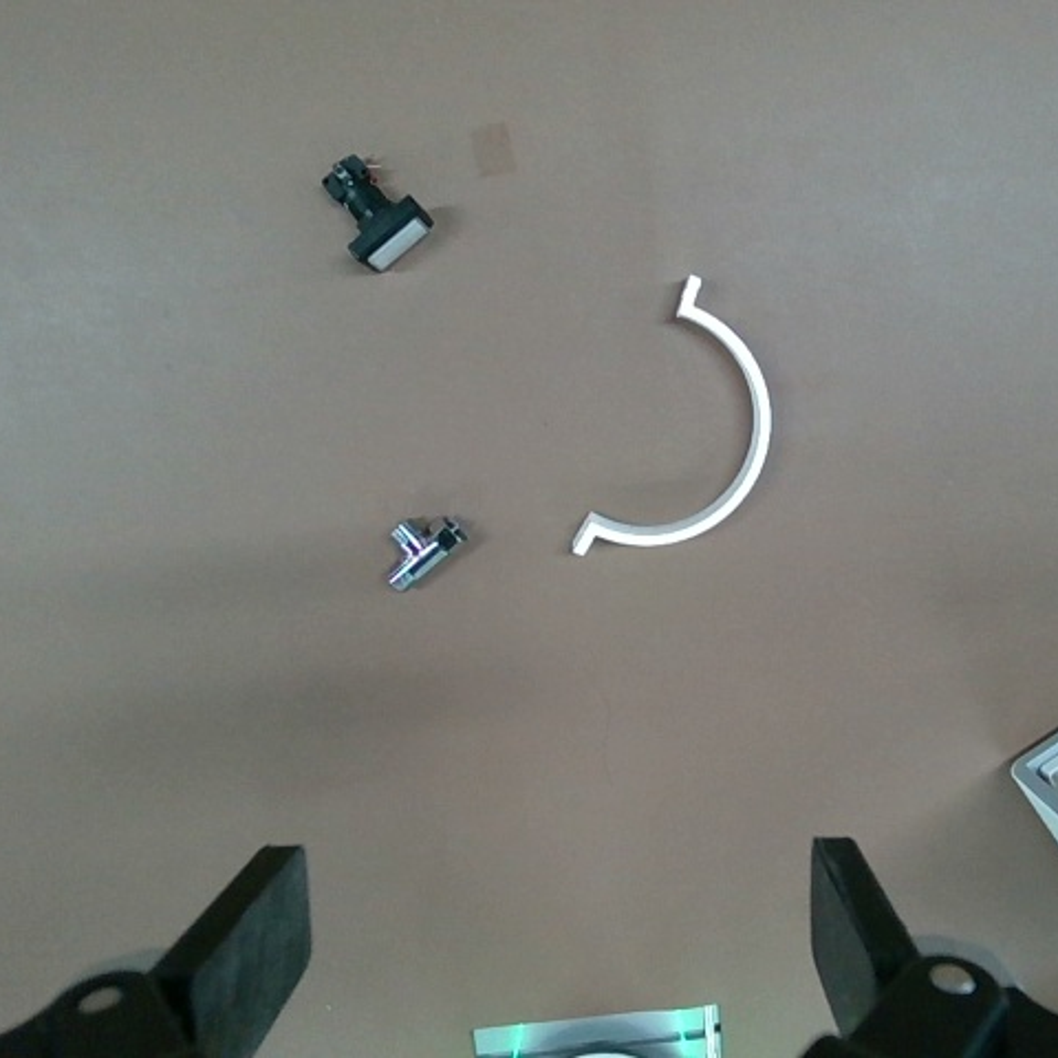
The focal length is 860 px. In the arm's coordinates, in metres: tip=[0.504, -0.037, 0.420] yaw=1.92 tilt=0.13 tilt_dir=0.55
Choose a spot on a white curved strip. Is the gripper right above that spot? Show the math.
White curved strip: pixel (598, 527)
Spot straight below the gripper: (585, 495)
Offset right in the image ~ 0.008 m
Offset up in the image ~ -0.021 m
Image right, in the arm's axes = (cos(yaw), sin(yaw)) = (cos(1.92), sin(1.92)) = (-0.342, 0.940)
Image up, in the arm's axes = (-sin(yaw), cos(yaw)) = (-0.940, -0.342)
Move = offset right * image right + offset up * image up = 0.008 * (-0.342, 0.940) + (-0.021) * (-0.940, -0.342) = (0.017, 0.015) m
New position = tip + move = (0.504, -0.037) + (0.017, 0.015) = (0.521, -0.022) m
Distance to move = sqrt(0.017**2 + 0.015**2) = 0.023 m
Lined up (within 0.02 m)? 0.023 >= 0.02, so no
